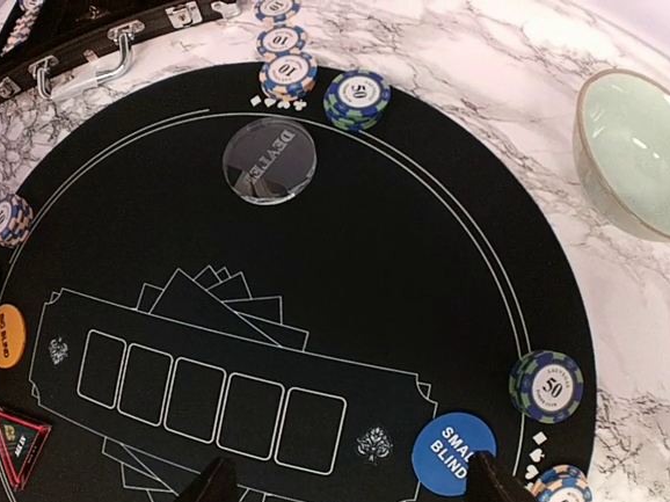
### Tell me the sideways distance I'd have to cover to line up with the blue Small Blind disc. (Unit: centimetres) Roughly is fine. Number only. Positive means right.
6

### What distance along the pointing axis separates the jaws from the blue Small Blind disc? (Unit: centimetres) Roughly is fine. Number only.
8

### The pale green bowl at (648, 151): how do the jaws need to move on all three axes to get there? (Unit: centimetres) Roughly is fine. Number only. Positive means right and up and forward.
(21, 7, 17)

